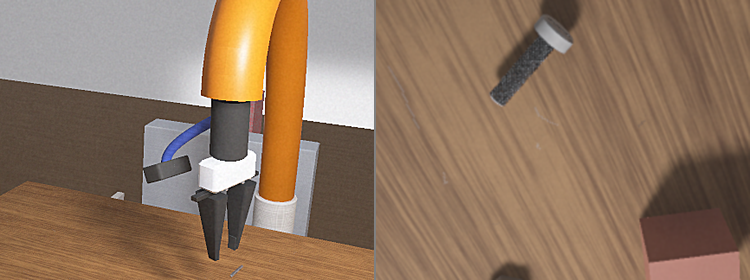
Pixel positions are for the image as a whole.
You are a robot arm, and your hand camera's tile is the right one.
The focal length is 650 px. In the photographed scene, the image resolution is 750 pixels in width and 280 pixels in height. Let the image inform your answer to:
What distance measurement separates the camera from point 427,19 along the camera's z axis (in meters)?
0.186

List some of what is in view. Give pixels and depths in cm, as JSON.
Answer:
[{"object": "block", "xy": [691, 270], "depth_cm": 18.8}, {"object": "bolt", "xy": [531, 58], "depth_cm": 18.1}]

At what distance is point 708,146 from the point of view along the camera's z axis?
0.659 feet

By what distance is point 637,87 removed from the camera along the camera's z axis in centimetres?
19.4

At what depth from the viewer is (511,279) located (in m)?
0.218

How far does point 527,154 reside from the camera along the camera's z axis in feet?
0.662

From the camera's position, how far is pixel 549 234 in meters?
0.213

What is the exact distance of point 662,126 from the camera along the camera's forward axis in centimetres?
19.8
